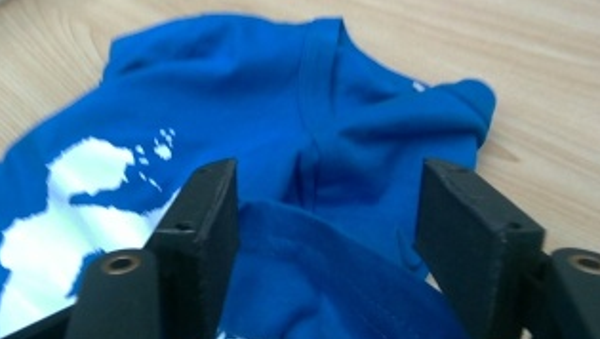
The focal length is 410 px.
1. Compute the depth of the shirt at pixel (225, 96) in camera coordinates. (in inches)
Around 8 inches
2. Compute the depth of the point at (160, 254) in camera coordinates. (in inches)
Around 3 inches
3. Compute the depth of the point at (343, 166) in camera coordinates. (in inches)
Around 7 inches
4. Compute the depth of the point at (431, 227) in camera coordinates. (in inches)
Around 4 inches
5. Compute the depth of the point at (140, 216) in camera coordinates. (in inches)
Around 7 inches
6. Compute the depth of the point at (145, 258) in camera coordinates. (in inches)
Around 3 inches
